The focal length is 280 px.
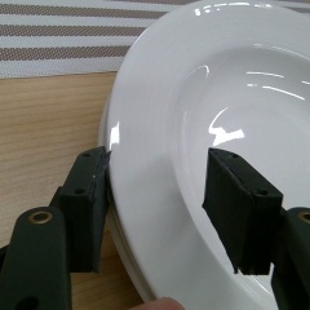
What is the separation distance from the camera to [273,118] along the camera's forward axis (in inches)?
7.39

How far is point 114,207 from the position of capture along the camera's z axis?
0.291 ft

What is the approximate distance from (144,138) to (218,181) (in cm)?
3.0

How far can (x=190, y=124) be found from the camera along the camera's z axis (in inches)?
5.99

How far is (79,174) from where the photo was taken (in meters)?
0.076

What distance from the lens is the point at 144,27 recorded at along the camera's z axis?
0.240m

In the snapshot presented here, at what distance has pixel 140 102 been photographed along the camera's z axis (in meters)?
0.107

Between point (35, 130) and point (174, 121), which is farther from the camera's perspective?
point (35, 130)

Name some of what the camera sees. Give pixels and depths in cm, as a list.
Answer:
- top plate [278,97]: 18.9 cm

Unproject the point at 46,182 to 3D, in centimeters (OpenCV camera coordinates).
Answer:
(-5.7, 1.5, 14.3)

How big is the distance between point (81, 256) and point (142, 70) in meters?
0.078

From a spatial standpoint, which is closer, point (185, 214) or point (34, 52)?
point (185, 214)

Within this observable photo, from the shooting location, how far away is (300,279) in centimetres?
6.3

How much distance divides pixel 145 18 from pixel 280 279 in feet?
0.776

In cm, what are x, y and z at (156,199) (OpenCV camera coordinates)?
(0.0, 1.5, 9.3)

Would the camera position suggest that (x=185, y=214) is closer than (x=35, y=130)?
Yes

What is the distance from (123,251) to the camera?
0.292ft

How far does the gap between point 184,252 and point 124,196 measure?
0.025 metres
